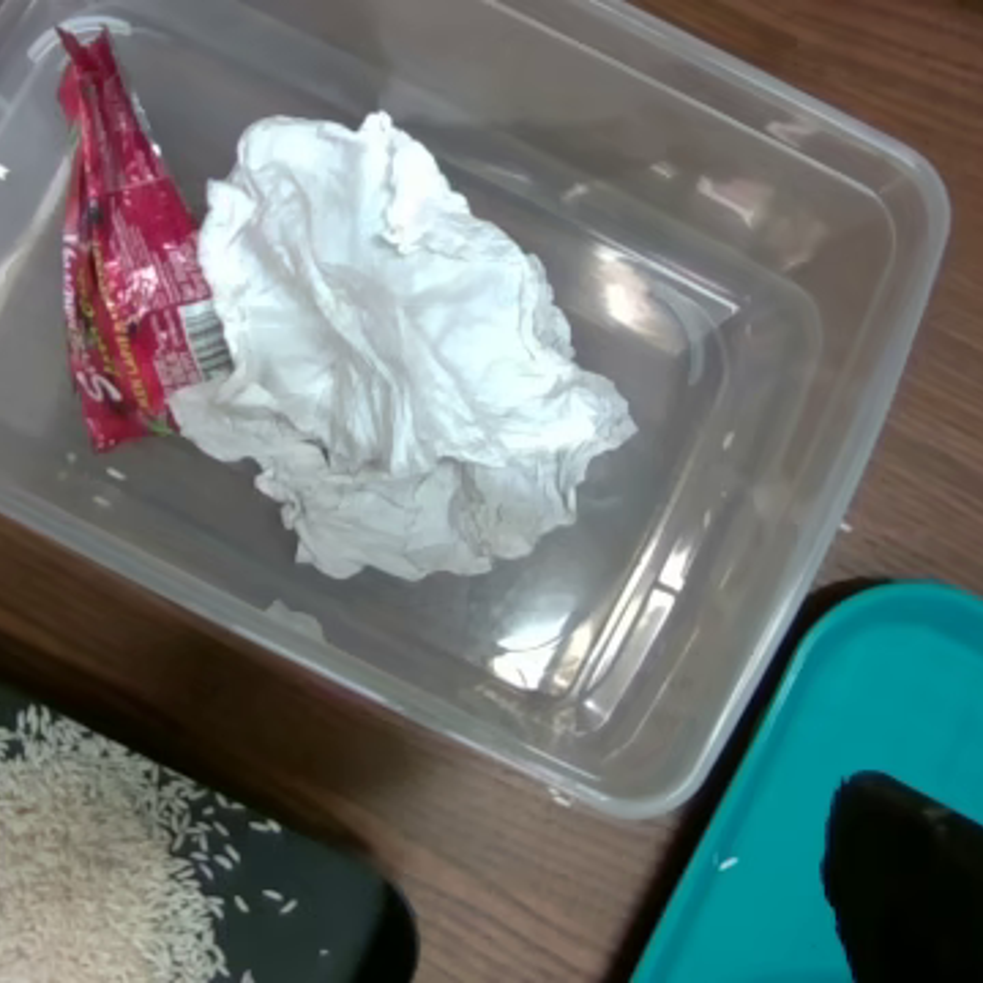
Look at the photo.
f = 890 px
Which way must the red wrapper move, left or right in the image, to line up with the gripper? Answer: right
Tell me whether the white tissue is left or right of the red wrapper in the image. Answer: right
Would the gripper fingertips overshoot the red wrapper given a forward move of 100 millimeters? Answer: No.
